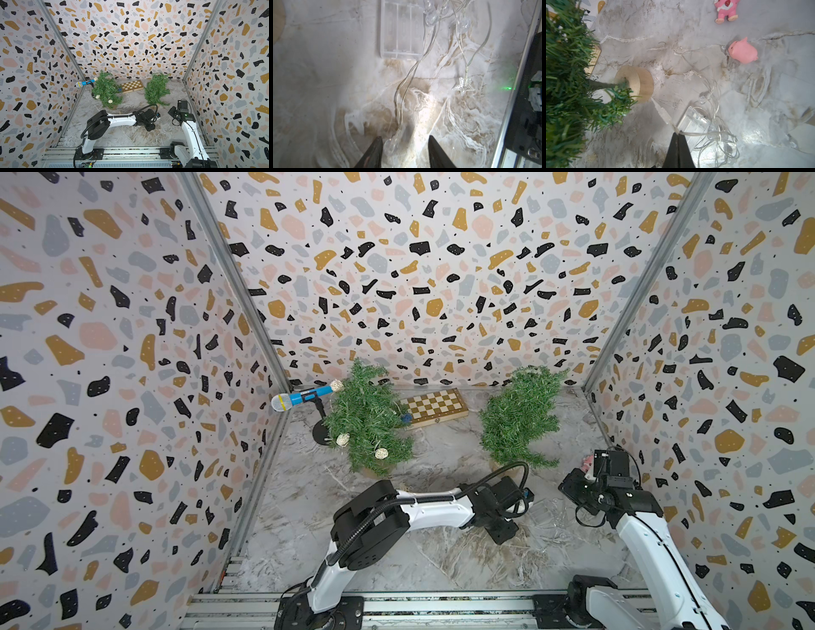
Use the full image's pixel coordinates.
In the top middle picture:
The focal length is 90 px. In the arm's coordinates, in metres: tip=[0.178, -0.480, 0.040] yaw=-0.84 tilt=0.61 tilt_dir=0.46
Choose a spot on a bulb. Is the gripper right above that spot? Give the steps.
Bulb: pixel (389, 145)
Where the gripper would land: (402, 132)
Gap right in the image ≈ -0.016 m
Gap up in the image ≈ -0.013 m
Image right, in the arm's axes = (cos(yaw), sin(yaw)) = (cos(-0.84), sin(-0.84)) = (0.667, -0.745)
Image up, in the arm's axes = (-sin(yaw), cos(yaw)) = (0.745, 0.667)
Move = gap right * image right + gap up * image up = -0.016 * (0.667, -0.745) + (-0.013) * (0.745, 0.667) = (-0.020, 0.003) m
Goal = tip + move = (0.178, -0.480) + (-0.020, 0.003) = (0.158, -0.477) m
Length of the move = sqrt((-0.020)^2 + 0.003^2) = 0.02022 m
Lined up (within 0.02 m)? 0.02022 >= 0.02, so no
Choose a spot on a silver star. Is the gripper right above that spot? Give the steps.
Silver star: pixel (463, 85)
Where the gripper would land: (402, 132)
Gap right in the image ≈ 0.090 m
Gap up in the image ≈ 0.057 m
Image right, in the arm's axes = (cos(yaw), sin(yaw)) = (cos(-0.84), sin(-0.84)) = (0.667, -0.745)
Image up, in the arm's axes = (-sin(yaw), cos(yaw)) = (0.745, 0.667)
Move = gap right * image right + gap up * image up = 0.090 * (0.667, -0.745) + 0.057 * (0.745, 0.667) = (0.102, -0.029) m
Goal = tip + move = (0.178, -0.480) + (0.102, -0.029) = (0.280, -0.509) m
Length of the move = sqrt(0.102^2 + (-0.029)^2) = 0.106 m
Lined up (within 0.02 m)? 0.106 >= 0.02, so no
